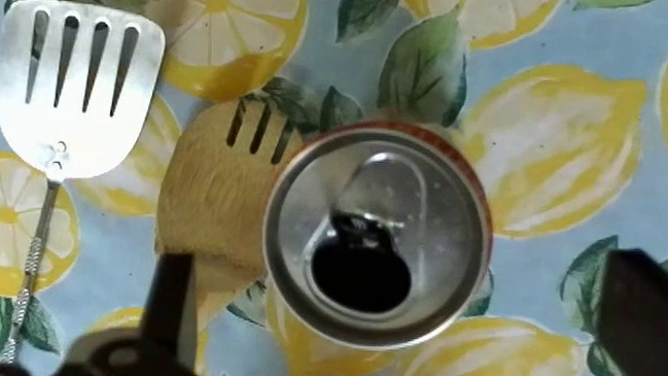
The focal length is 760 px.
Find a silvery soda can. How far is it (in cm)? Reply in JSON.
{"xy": [377, 240], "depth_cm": 18.4}
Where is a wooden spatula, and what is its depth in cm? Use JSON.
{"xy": [240, 142], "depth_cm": 33.7}
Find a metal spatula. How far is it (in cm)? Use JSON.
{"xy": [79, 49], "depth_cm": 33.1}
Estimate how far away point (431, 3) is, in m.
0.318
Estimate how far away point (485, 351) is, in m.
0.335
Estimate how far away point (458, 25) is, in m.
0.317
